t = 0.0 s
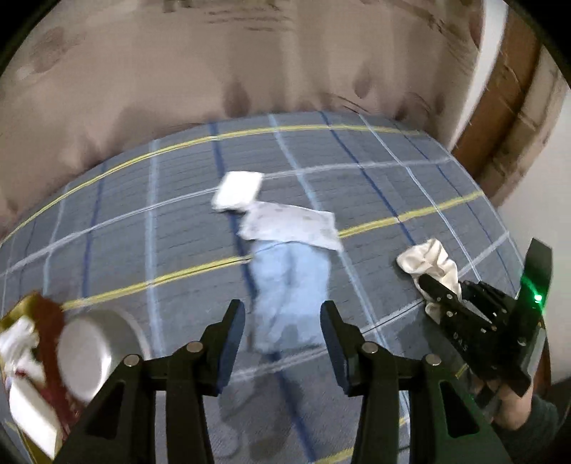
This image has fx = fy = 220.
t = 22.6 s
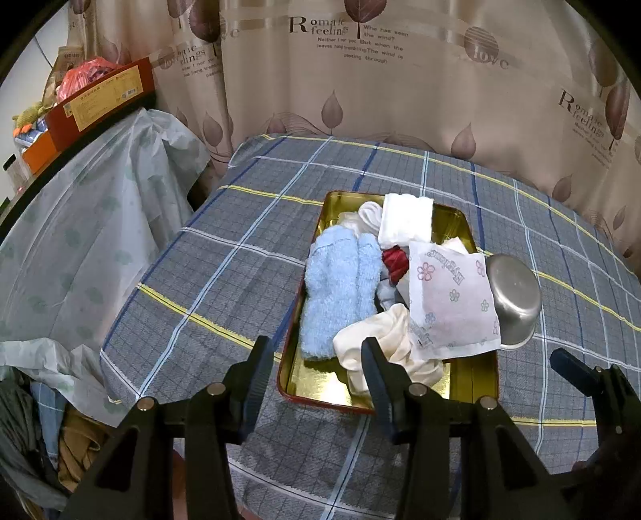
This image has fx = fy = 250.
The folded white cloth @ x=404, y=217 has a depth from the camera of 19.9 cm.
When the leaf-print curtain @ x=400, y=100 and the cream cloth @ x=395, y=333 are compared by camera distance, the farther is the leaf-print curtain.
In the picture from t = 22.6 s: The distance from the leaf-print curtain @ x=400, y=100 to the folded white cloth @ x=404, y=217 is 35.6 cm.
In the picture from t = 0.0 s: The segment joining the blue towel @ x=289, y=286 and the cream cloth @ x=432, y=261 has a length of 16.2 cm.
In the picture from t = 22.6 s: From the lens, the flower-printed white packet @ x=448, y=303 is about 15.4 cm away.
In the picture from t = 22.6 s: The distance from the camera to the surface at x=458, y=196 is 35.7 cm.
